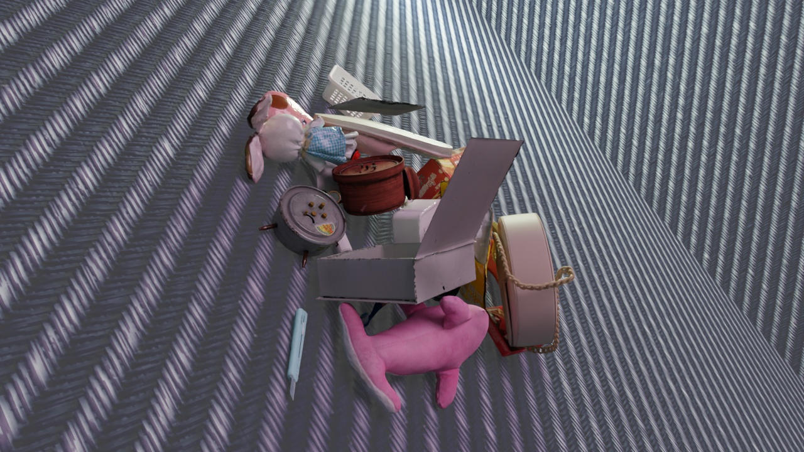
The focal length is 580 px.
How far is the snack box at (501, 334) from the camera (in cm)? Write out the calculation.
Opposite edges: (487, 307), (514, 354)
Physical size across the line of sight ≈ 9.9 cm
Size in pixels = √((514 - 487)² + (354 - 307)²) = 54 px
Distance from the camera = focal length · physical size / size in pixels = 580 · 9.9 / 54 = 106.3 cm
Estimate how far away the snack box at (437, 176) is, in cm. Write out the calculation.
Opposite edges: (464, 147), (417, 198)
Physical size across the line of sight ≈ 14.0 cm
Size in pixels = √((464 - 417)² + (198 - 147)²) = 69 px
Distance from the camera = focal length · physical size / size in pixels = 580 · 14.0 / 69 = 117.7 cm
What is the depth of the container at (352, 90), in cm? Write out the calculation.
Opposite edges: (328, 74), (378, 114)
Physical size across the line of sight ≈ 13.1 cm
Size in pixels = √((378 - 328)² + (114 - 74)²) = 64 px
Distance from the camera = focal length · physical size / size in pixels = 580 · 13.1 / 64 = 118.7 cm
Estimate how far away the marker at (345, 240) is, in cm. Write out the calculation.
Opposite edges: (332, 190), (344, 252)
Physical size across the line of sight ≈ 9.8 cm
Size in pixels = √((344 - 332)² + (252 - 190)²) = 63 px
Distance from the camera = focal length · physical size / size in pixels = 580 · 9.8 / 63 = 90.2 cm
